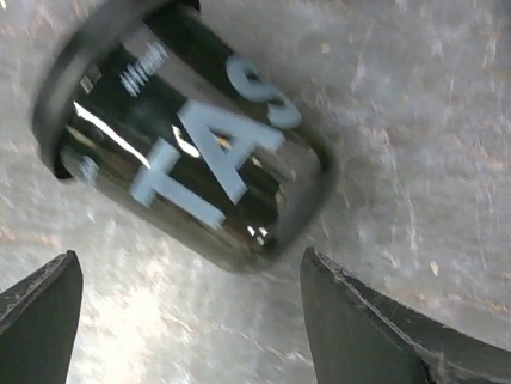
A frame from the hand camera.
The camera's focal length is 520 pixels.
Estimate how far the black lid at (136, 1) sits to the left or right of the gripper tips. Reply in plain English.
To be in line with the black lid at (136, 1), the fingertips should slide 1.9 centimeters to the left.
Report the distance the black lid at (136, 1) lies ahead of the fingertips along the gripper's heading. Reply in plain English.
Along the tool axis, the black lid at (136, 1) sits beyond the tool tip by 8.4 centimeters.
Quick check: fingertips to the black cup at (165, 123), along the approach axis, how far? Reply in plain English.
The axial distance from the jaws to the black cup at (165, 123) is 4.7 centimeters.
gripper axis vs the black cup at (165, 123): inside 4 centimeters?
yes
